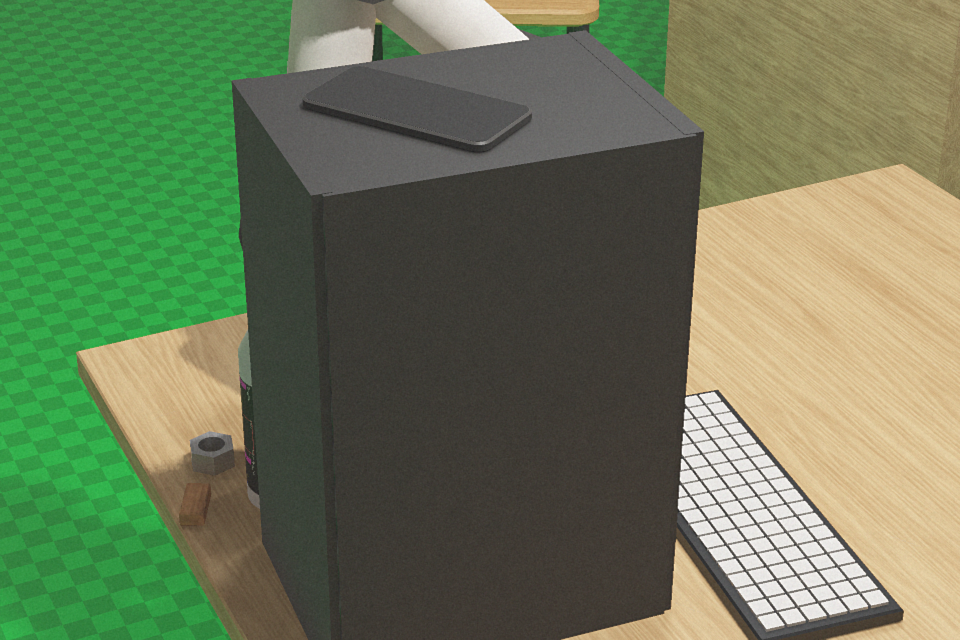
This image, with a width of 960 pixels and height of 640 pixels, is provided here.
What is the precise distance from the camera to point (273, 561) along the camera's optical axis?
5.299 ft

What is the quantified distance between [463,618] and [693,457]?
341mm

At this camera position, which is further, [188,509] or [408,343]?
[188,509]

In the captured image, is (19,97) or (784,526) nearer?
(784,526)

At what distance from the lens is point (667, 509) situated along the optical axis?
4.958ft

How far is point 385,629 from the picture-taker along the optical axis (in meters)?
1.463

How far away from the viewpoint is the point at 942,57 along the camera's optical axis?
262.4 cm

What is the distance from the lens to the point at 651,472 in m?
1.486

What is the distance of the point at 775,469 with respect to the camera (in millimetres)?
1718

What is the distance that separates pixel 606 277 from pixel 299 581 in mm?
370

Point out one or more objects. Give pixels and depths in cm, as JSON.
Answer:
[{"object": "keyboard", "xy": [767, 536], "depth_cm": 163.3}, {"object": "nut", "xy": [212, 453], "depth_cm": 173.1}]

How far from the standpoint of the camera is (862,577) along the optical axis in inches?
62.43

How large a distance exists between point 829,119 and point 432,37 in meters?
1.338

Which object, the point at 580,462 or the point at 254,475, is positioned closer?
the point at 580,462

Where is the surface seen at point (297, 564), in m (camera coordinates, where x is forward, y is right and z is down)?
(1.522, -0.147, 0.197)

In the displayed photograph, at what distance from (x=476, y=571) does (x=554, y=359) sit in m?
0.190

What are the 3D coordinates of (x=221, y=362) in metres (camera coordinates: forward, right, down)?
(1.908, -0.261, 0.043)

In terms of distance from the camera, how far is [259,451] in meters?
1.586
